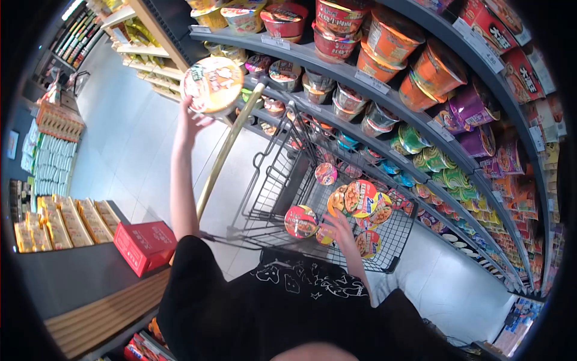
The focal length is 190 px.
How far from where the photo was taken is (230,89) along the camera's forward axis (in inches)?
12.79

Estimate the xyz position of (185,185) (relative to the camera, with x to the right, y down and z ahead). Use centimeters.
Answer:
(-21.4, 0.8, 33.7)

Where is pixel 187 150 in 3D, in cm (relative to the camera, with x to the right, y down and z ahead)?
(-21.1, -6.5, 33.7)

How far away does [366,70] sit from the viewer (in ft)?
1.268

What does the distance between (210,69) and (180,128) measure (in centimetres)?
14.0

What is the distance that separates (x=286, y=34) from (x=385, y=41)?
0.916 ft

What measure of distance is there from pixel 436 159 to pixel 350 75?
1.440ft

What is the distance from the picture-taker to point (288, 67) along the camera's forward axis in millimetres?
646

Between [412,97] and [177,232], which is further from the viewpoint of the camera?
[412,97]

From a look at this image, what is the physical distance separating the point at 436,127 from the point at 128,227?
5.776ft

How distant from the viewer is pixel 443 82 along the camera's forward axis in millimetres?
260

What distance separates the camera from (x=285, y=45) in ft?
1.436

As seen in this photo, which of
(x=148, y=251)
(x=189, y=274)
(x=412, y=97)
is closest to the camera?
(x=189, y=274)

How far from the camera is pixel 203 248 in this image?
33.6cm

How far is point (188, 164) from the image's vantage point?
0.344 m

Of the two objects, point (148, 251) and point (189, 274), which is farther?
point (148, 251)

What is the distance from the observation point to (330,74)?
51.0 cm

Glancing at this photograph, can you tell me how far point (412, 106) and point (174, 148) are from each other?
23.61 inches

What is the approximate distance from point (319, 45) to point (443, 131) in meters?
0.427

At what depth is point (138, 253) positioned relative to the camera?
0.824 m

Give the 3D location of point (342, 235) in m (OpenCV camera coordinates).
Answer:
(0.143, 0.146, 0.476)

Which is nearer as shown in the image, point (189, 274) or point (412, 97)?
point (189, 274)

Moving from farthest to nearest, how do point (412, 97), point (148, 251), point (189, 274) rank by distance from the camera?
point (148, 251) → point (412, 97) → point (189, 274)
